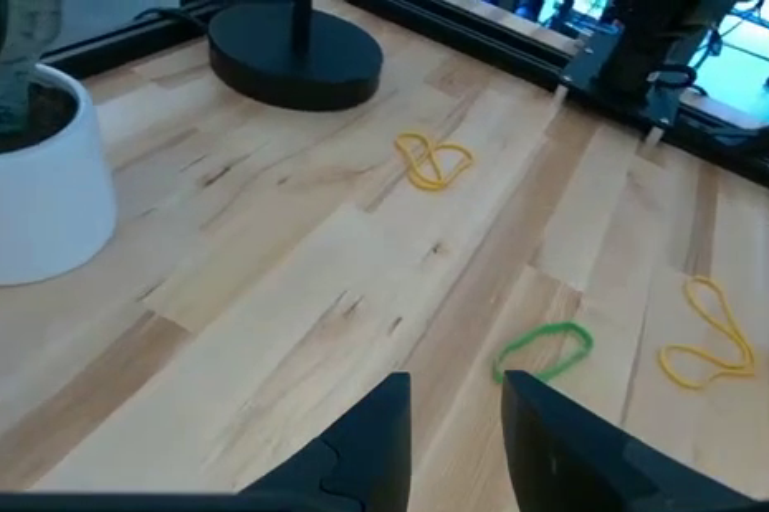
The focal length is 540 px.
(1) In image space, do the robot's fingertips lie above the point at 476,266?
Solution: No.
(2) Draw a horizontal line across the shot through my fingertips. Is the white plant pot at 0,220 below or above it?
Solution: In the shot, the white plant pot at 0,220 is above the fingertips.
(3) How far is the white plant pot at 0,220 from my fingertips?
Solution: 24.9 centimetres away.
